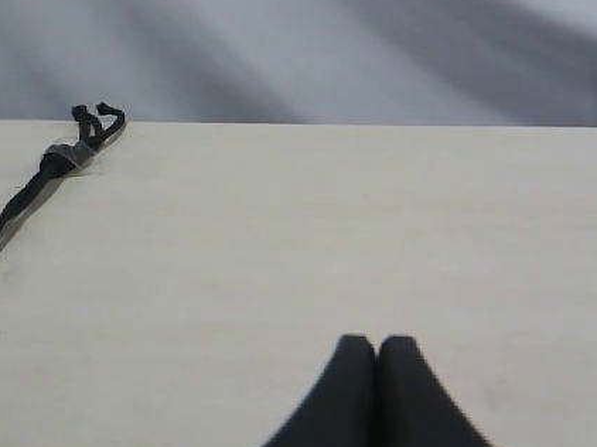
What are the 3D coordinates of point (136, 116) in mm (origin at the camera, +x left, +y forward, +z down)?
(225, 1000, -150)

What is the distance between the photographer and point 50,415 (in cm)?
38.4

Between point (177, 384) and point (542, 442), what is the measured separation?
0.197 m

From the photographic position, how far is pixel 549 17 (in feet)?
2.841

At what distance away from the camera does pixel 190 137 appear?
27.09 inches

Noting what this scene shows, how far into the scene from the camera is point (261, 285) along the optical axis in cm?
47.1

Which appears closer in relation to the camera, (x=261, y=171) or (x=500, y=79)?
(x=261, y=171)

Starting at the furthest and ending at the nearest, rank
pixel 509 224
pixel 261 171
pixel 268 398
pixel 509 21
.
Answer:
1. pixel 509 21
2. pixel 261 171
3. pixel 509 224
4. pixel 268 398

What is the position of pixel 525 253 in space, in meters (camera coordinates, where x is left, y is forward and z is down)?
(-0.161, 0.484, 0.022)

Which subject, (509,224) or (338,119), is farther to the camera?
(338,119)

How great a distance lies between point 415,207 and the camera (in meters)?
0.548

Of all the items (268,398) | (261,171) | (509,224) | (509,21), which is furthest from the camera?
(509,21)

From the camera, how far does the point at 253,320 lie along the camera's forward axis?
17.28 inches

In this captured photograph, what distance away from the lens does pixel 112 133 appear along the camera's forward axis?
0.697 meters

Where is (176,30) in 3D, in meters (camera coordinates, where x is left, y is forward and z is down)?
(0.160, 0.932, -0.254)

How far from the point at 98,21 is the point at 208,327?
24.57 inches

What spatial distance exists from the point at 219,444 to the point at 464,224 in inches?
10.13

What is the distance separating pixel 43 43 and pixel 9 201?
0.448 metres

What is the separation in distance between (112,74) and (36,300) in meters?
0.561

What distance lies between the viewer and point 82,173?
633mm

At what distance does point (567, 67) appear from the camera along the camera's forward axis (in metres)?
0.897

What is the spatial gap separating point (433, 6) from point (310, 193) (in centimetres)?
43.2

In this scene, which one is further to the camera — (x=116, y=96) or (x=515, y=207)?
(x=116, y=96)
